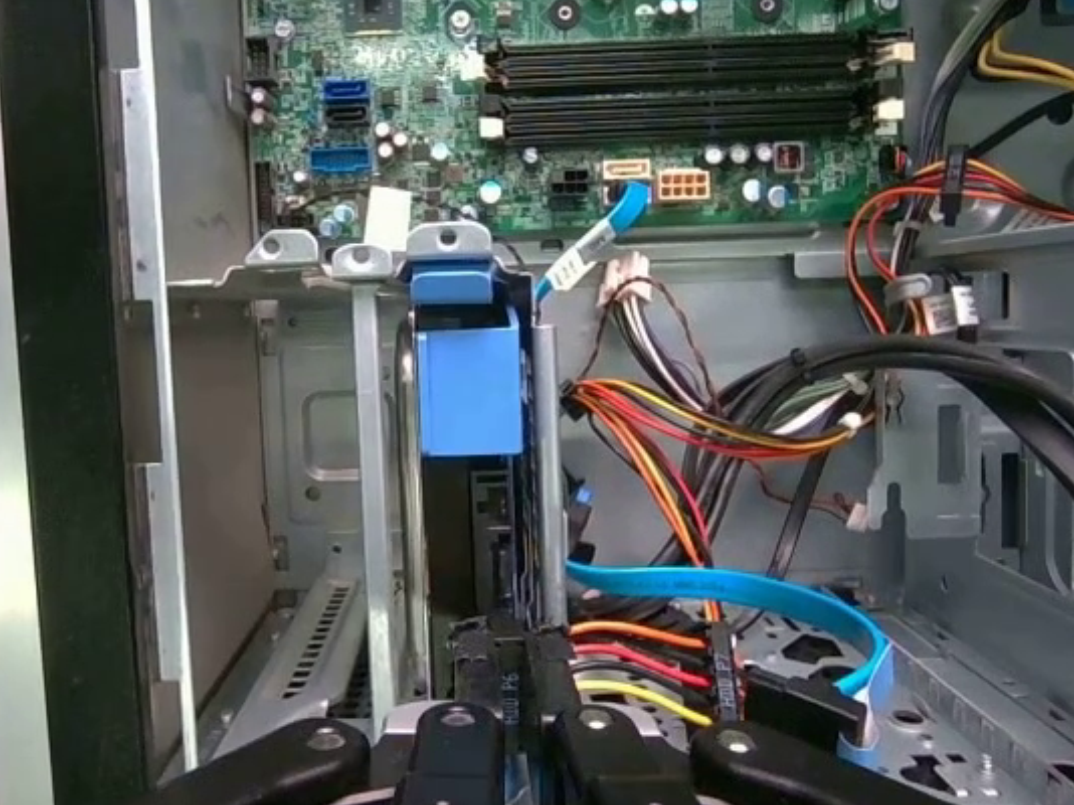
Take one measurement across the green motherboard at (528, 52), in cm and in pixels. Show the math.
Actual size: about 23.6 cm
Endpoints: (250, 52), (893, 52)
Size in pixels = 893 - 250 = 643 px
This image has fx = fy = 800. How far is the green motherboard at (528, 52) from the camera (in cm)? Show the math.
Depth = focal length * actual size / size in pixels = 800 * 23.6 / 643 = 29.4 cm
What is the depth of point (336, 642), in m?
0.258
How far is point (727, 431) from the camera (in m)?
0.245
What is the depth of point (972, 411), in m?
0.260
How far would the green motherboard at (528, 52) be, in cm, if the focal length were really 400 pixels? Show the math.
Depth = focal length * actual size / size in pixels = 400 * 23.6 / 643 = 14.7 cm
